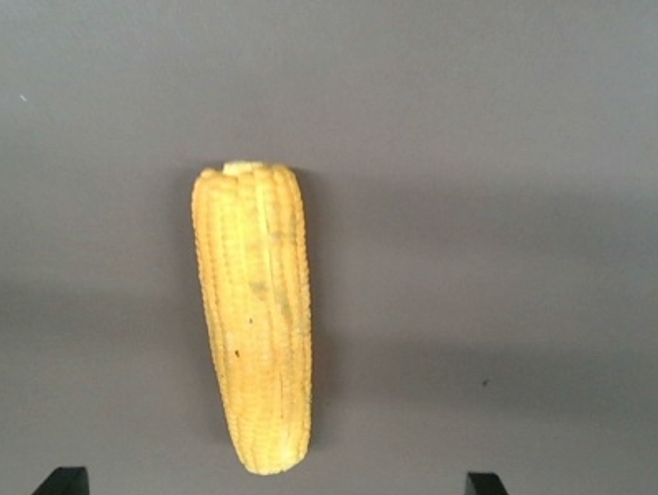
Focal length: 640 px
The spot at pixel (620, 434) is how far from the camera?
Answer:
The spot at pixel (620, 434) sits 0.358 meters from the camera.
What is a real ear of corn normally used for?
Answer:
Eating as food
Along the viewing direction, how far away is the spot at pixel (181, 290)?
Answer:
The depth of the spot at pixel (181, 290) is 0.338 meters.
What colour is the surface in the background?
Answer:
Grey
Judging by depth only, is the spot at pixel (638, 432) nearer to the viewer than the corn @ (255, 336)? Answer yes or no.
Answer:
No.
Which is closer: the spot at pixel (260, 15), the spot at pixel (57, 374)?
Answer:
Weighing the spot at pixel (260, 15) against the spot at pixel (57, 374) for camera distance, the nearer is the spot at pixel (260, 15).
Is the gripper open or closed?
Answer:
The gripper is open, with its two dark fingertips wide apart at the bottom of the photo.
